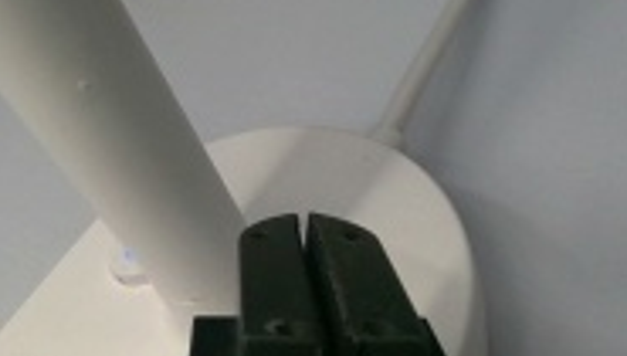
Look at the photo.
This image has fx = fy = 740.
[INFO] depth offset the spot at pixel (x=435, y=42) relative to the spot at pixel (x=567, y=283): 0.052 meters.
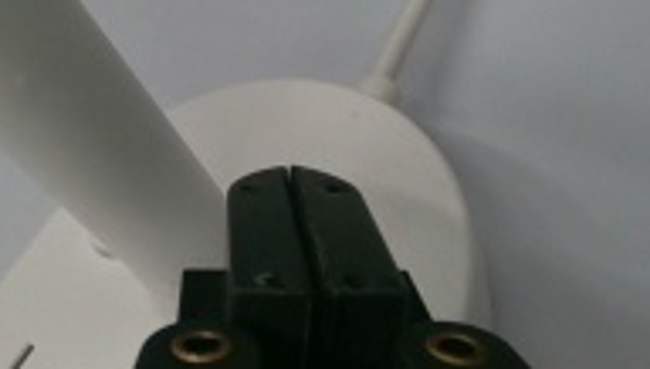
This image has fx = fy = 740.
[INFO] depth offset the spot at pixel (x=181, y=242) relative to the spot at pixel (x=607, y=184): -0.064 meters.
